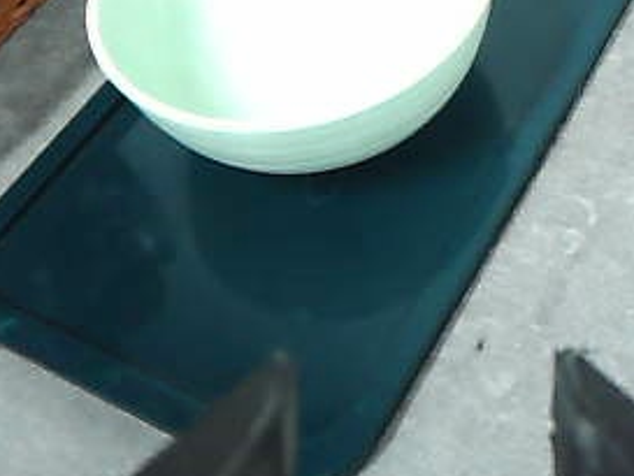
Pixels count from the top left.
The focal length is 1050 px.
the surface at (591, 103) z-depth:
0.359 metres
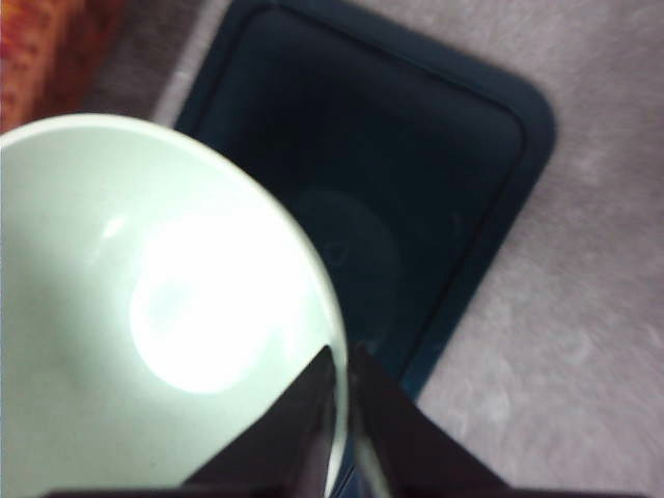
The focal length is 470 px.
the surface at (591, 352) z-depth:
0.199 metres
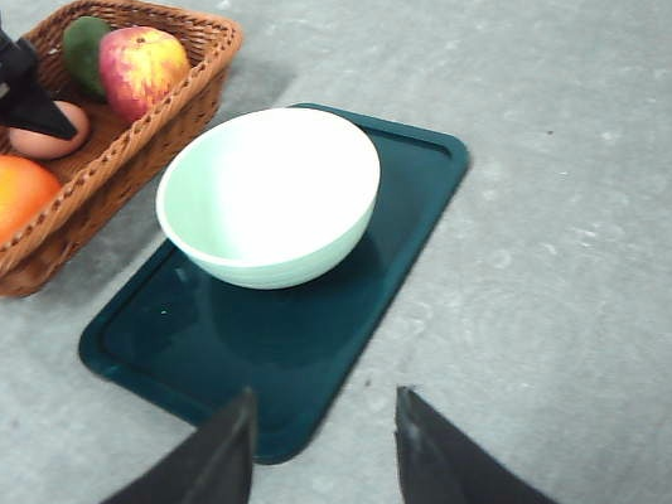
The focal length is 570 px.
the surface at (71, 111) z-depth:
0.444 metres
